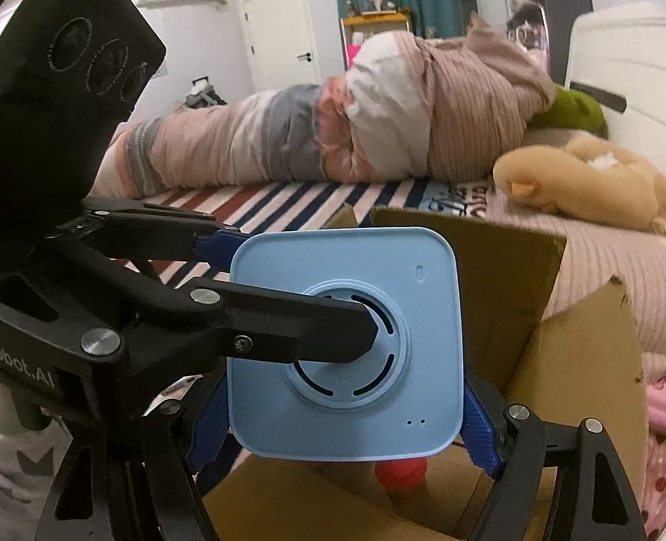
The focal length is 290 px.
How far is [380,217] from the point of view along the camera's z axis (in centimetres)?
19.1

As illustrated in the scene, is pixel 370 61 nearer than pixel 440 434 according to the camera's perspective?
No

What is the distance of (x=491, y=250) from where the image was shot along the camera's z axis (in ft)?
0.518

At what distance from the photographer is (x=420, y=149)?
535mm

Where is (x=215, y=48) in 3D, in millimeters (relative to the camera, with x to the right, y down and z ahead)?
(-1292, -2394, 2261)

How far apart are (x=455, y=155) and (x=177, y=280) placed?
1.942ft

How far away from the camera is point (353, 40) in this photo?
2.015 meters

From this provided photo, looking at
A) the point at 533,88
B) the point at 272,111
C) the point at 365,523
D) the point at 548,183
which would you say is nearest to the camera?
the point at 365,523

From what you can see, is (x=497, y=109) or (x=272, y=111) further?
(x=272, y=111)

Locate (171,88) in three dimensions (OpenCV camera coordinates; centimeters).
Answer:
(-153.3, -170.7, 202.0)

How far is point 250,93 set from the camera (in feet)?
9.535

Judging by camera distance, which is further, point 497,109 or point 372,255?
point 497,109

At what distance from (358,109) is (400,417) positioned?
567 mm

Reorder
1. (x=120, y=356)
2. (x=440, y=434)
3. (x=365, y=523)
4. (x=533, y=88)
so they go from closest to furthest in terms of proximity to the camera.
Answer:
(x=120, y=356)
(x=440, y=434)
(x=365, y=523)
(x=533, y=88)

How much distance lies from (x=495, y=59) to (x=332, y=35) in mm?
2728

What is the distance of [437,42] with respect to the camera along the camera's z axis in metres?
0.535

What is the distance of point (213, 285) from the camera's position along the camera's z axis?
67 mm

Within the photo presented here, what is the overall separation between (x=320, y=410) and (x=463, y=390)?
46 mm

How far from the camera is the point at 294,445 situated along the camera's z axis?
0.081m

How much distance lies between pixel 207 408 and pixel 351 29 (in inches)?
118.22

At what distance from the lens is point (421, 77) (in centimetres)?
43.4

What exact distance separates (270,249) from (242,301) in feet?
0.111

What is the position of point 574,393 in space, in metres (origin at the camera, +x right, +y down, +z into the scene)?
(0.120, 0.061, 0.097)
